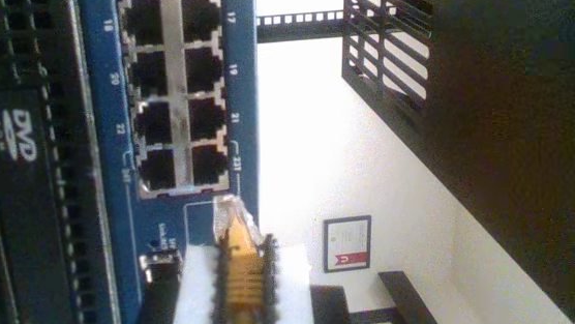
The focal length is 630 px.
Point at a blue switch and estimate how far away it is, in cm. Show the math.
Location: (242, 32)
Endpoints: (94, 110), (256, 106)
Size in pixels = sqrt((256 - 94)^2 + (110 - 106)^2) = 162 px
True size: about 4.3 cm
Depth = focal length * true size / size in pixels = 630 * 4.3 / 162 = 16.7 cm
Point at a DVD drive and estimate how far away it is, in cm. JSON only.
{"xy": [18, 186], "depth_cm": 15.7}
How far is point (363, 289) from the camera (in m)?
3.012
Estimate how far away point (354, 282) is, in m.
2.988
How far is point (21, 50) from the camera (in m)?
0.145
